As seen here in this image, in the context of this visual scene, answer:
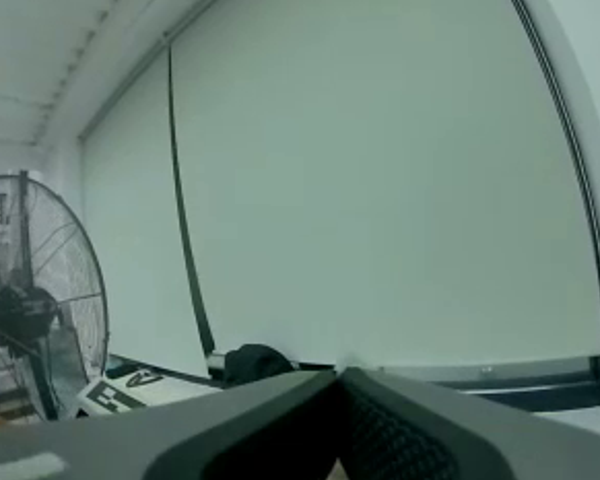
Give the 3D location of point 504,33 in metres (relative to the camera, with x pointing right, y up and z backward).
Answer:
(0.594, 0.614, -0.689)

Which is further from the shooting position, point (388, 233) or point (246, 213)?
point (246, 213)

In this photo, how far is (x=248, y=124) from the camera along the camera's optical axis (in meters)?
1.326

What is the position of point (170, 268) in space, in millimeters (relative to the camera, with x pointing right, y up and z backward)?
(-766, -174, -1800)

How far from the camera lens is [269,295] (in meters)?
1.321

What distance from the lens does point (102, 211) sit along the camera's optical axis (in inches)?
96.44

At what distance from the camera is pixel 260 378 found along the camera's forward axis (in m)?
1.144

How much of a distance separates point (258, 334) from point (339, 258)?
563mm

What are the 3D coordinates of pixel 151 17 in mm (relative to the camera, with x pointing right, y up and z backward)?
(-946, 1327, -1570)

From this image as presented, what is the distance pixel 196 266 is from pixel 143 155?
912 millimetres

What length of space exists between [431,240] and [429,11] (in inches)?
30.08

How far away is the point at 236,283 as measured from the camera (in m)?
1.444

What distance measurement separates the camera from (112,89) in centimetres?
220.4

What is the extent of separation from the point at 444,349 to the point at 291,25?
54.30 inches

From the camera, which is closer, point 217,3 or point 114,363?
point 217,3

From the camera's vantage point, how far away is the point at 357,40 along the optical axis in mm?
980

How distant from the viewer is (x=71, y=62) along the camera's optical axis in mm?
2117

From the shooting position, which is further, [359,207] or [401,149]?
[359,207]

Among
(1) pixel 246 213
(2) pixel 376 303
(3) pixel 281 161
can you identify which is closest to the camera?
(2) pixel 376 303

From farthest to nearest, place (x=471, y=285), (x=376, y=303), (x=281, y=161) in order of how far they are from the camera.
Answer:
(x=281, y=161)
(x=376, y=303)
(x=471, y=285)

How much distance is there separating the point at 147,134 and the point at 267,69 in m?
1.084

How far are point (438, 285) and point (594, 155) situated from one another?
0.568 m

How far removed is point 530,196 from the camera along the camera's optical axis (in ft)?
2.328
